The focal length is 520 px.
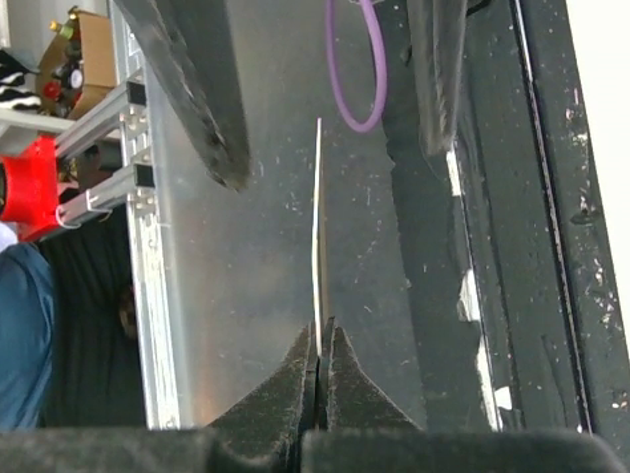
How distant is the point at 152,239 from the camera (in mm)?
703

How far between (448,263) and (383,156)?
4.39 inches

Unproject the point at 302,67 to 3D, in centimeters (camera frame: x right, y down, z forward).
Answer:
(-1.2, -16.6, 52.3)

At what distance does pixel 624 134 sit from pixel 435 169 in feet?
0.45

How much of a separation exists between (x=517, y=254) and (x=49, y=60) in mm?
2091

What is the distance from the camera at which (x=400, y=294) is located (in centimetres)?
43.5

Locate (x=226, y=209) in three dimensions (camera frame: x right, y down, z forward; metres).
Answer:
(-0.100, -0.030, 0.607)

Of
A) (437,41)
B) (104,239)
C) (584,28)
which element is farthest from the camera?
(104,239)

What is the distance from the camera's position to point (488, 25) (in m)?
0.39

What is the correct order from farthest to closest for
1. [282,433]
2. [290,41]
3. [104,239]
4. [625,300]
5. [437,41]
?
[104,239]
[290,41]
[625,300]
[437,41]
[282,433]

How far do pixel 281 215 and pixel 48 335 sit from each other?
0.63 meters

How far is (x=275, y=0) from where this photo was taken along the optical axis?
55.2cm

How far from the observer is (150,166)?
2.369 ft

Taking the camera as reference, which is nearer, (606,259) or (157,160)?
(606,259)

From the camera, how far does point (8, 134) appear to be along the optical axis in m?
1.76

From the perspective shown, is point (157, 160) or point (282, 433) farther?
point (157, 160)

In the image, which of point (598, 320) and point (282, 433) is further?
point (598, 320)

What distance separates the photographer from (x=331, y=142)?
19.42 inches

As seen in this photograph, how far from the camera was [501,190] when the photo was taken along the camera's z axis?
0.38 metres

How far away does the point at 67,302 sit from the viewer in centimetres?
98.1

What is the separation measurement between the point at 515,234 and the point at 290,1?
333mm

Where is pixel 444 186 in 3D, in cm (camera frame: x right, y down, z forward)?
(10.2, -3.9, 40.7)

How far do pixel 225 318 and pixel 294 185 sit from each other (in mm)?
186
